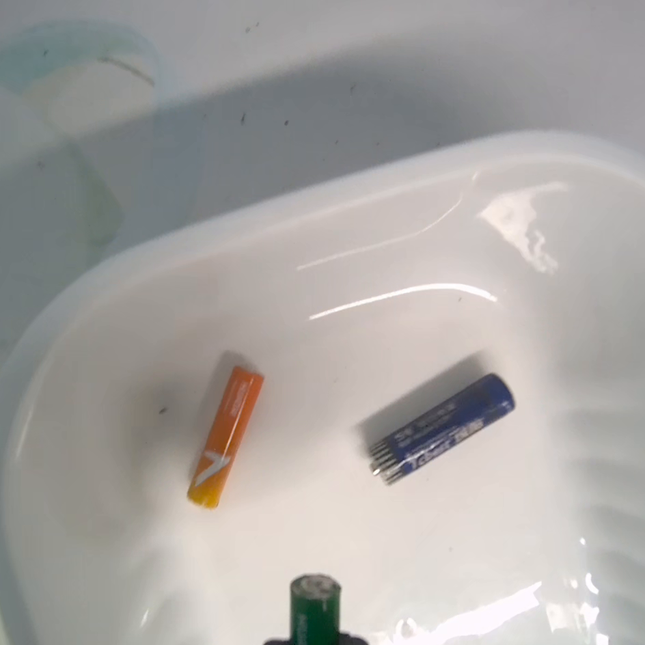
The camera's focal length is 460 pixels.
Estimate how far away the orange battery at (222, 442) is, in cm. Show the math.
Actual span ~ 4.2 cm
Edges: (199, 505), (249, 372)
Apparent span = sqrt((249 - 199)**2 + (505 - 372)**2) = 142 px
Depth = focal length * actual span / apparent span = 460 * 4.2 / 142 = 13.6 cm
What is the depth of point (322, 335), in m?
0.147
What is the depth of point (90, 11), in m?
0.142
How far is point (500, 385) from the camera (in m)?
0.149
